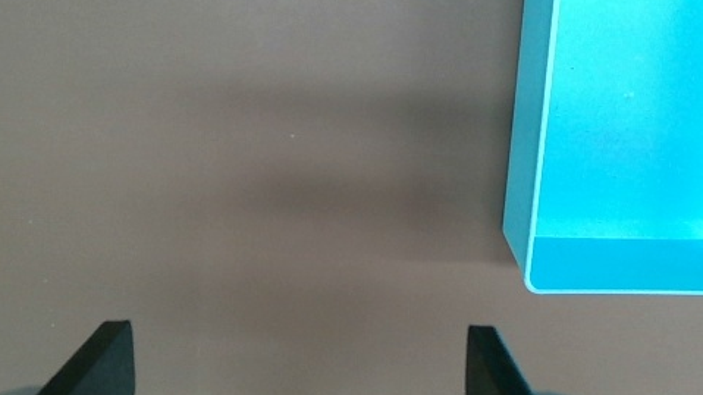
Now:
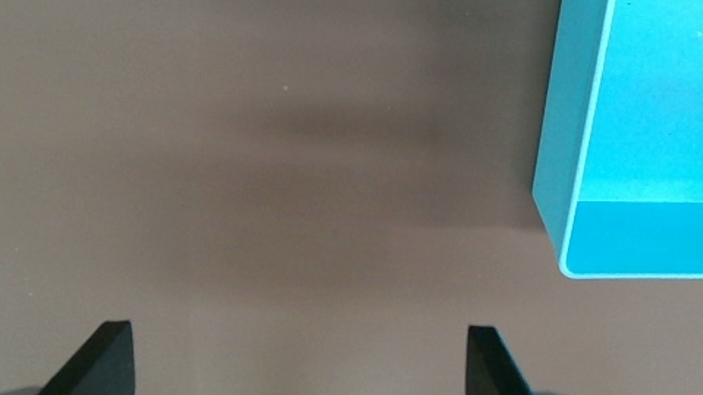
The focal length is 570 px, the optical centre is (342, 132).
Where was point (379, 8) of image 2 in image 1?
[370, 70]
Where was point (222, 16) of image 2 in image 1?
[242, 75]
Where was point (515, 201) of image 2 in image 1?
[488, 238]
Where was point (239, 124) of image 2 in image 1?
[252, 166]
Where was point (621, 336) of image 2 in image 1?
[589, 369]
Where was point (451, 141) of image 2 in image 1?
[431, 183]
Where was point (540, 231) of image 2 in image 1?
[511, 265]
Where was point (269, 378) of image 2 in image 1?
out of view
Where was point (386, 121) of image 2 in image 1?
[376, 165]
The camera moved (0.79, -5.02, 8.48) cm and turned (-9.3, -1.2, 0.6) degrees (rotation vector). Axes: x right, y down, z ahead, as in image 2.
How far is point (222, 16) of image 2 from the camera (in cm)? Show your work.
Match in image 1: (242, 75)
Lens distortion: small
With the camera's turn undone = (242, 75) rotated by (9.3, 1.2, -0.6) degrees = (250, -19)
Shift in y = -19 - 16 = -35 px
Pixels from centre = -19 - 132 = -151 px
Depth = (focal length * move down - pixels from centre * move ahead) / shift = (570 * (-5.02) - (-151) * 8.48) / (-35) = (-2861.4 - (-1280.48)) / (-35) = -1580.92 / (-35) = 45.2 cm
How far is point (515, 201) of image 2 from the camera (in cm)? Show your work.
Match in image 1: (488, 238)
Lens distortion: small
With the camera's turn undone = (488, 238) rotated by (9.3, 1.2, -0.6) degrees = (499, 143)
Shift in y = 143 - 201 = -58 px
Pixels from centre = 143 - 132 = 11 px
Depth = (focal length * move down - pixels from centre * move ahead) / shift = (570 * (-5.02) - 11 * 8.48) / (-58) = (-2861.4 - 93.28) / (-58) = -2954.68 / (-58) = 50.9 cm
